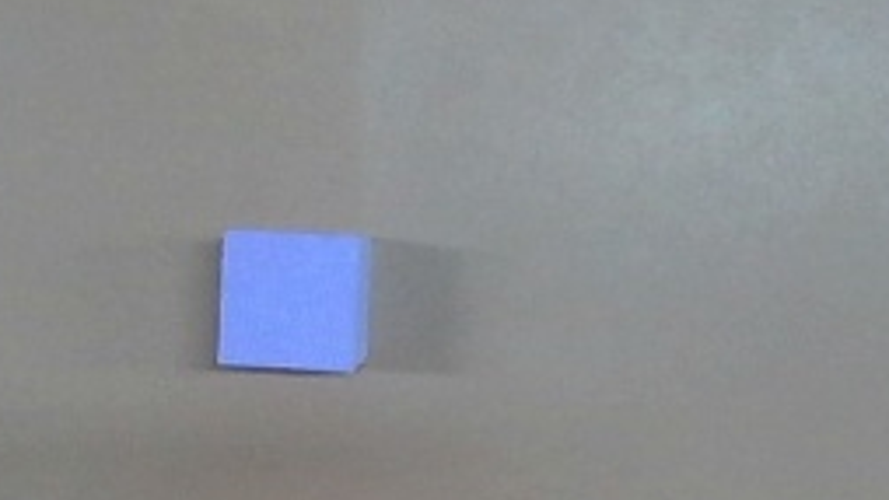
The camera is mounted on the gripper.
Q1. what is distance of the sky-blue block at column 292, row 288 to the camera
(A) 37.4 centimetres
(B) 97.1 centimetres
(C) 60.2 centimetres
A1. C

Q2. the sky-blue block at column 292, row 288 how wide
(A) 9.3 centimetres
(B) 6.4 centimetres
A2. B

